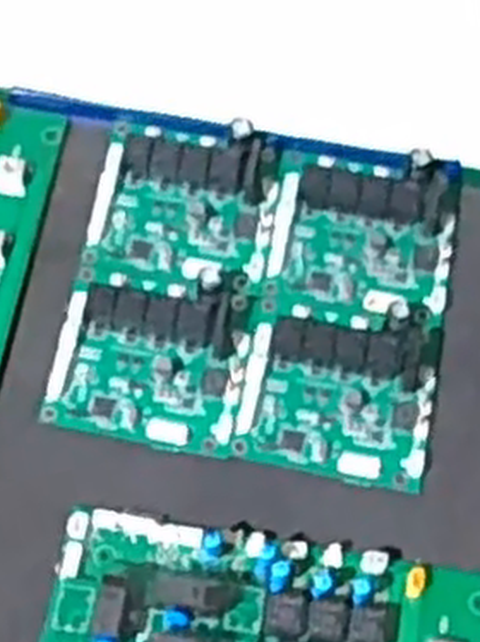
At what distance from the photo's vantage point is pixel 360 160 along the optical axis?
0.643 m

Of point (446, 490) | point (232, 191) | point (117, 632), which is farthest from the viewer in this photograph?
point (232, 191)

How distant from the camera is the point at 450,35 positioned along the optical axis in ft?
3.033

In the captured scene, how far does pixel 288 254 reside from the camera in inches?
24.16

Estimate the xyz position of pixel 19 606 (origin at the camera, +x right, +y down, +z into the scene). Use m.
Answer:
(-0.101, 0.130, 0.524)

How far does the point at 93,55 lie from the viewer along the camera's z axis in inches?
39.22

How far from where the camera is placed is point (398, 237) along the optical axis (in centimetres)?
62.3

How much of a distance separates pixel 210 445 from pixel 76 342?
0.086 meters

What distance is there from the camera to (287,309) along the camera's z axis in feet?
1.961

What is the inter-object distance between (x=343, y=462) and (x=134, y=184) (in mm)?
186

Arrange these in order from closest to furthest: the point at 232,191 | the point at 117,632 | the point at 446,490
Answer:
the point at 117,632 < the point at 446,490 < the point at 232,191

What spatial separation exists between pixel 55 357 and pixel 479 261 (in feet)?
0.741

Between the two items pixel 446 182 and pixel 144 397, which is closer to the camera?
pixel 144 397

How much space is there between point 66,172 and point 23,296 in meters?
0.075

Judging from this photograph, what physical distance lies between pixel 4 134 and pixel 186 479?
0.219m

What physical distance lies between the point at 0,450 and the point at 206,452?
3.92 inches

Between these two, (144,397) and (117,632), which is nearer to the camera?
(117,632)

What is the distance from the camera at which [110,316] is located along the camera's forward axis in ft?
1.928

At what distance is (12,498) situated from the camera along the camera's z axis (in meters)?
0.548

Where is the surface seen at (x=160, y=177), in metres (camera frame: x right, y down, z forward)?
(-0.042, -0.074, 0.627)

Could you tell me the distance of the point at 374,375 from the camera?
0.583 m

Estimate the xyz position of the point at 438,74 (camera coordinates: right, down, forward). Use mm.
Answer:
(152, -187, 938)
